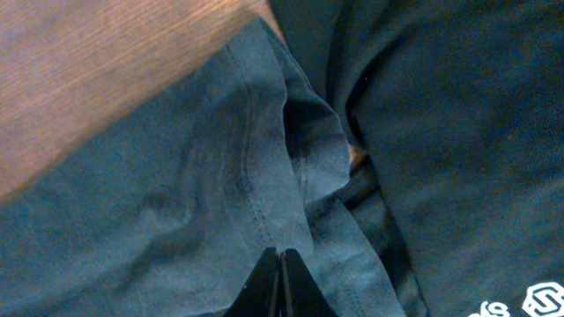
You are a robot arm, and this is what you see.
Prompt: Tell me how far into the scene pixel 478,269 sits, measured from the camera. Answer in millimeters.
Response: About 152 millimeters

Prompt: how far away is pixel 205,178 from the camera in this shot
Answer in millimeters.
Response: About 160 millimeters

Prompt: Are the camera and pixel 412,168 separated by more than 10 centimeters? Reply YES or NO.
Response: YES

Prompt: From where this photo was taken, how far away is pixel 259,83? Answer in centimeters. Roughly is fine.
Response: About 15 centimeters

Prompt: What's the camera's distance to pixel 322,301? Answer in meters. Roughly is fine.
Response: About 0.06 meters

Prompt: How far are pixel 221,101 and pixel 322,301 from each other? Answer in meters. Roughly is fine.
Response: About 0.12 meters

